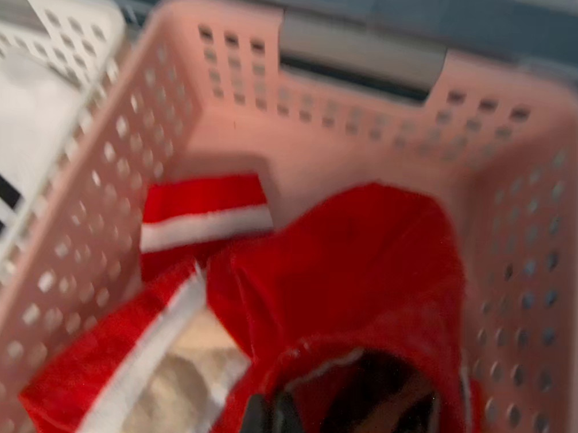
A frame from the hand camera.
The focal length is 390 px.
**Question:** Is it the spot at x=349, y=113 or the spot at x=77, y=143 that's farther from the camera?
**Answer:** The spot at x=349, y=113.

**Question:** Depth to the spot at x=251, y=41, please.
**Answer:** 20.2 cm.

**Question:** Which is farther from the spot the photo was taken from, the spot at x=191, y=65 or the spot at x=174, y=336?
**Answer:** The spot at x=191, y=65.

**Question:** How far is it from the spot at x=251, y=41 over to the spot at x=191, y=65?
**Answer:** 4.2 cm.

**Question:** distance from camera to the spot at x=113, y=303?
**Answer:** 21.3 cm.

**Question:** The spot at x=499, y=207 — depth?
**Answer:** 23.4 cm.

